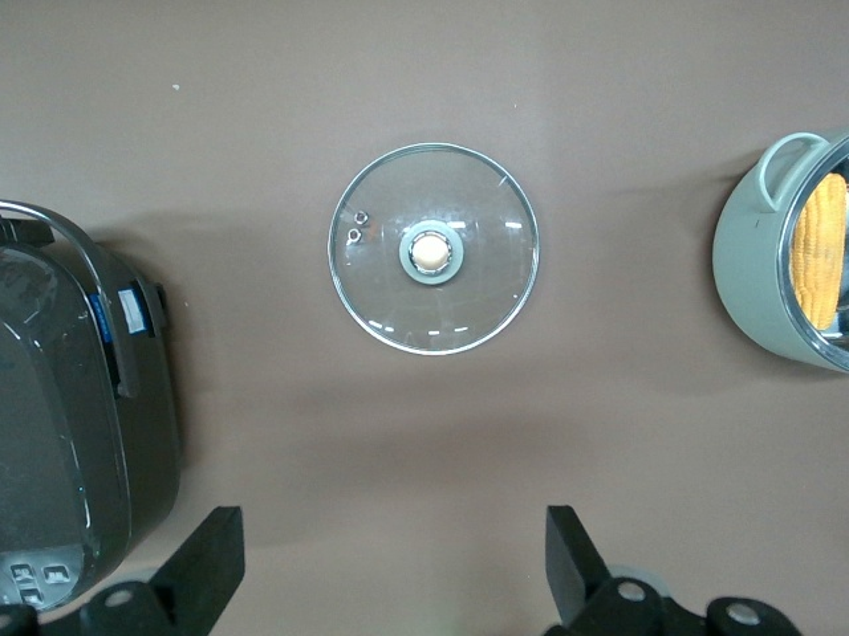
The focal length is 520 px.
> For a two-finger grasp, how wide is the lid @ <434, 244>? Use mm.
238
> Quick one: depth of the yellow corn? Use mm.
499
